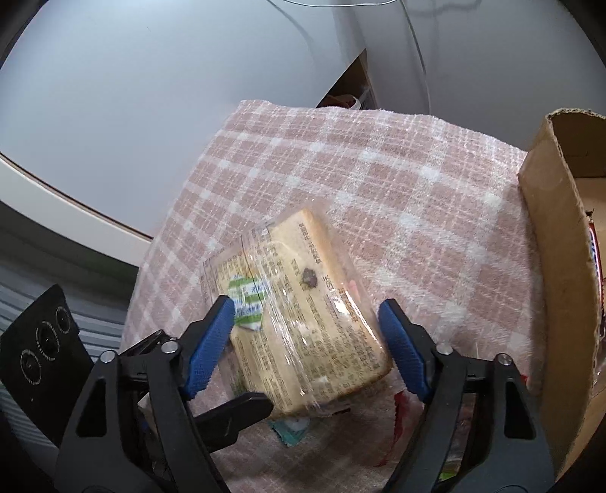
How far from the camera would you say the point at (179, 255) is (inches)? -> 8.3
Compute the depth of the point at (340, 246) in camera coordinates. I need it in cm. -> 14.6
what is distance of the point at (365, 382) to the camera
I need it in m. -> 0.084
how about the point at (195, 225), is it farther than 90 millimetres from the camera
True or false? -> true
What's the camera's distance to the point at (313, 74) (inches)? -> 14.0
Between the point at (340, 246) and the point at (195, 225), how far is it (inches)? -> 5.9
